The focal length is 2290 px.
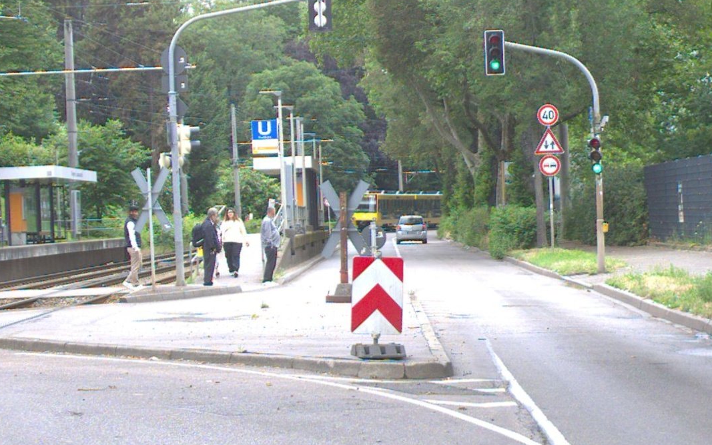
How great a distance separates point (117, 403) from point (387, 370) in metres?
3.89

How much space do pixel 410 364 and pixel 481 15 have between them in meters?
46.1

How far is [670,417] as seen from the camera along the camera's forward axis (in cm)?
1757

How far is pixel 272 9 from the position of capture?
45.8 m

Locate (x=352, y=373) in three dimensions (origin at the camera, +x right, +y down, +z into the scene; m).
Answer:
(-0.03, 1.42, 21.74)

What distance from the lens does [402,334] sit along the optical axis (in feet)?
72.9

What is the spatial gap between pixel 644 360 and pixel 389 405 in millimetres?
6354

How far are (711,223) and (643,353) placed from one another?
40467 mm

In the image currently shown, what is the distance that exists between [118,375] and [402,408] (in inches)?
172

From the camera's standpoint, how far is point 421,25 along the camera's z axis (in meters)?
77.1

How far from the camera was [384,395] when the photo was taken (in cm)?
1927

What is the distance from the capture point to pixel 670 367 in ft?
76.2

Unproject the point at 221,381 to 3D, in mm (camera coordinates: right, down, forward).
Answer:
(-1211, 1430, 20639)

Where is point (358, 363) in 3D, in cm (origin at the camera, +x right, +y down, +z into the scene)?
(2, 134, 2190)

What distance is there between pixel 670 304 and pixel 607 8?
107 ft

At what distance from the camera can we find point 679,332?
2978 centimetres

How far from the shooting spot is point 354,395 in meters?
19.2

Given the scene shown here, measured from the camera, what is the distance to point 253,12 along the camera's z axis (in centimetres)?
4576
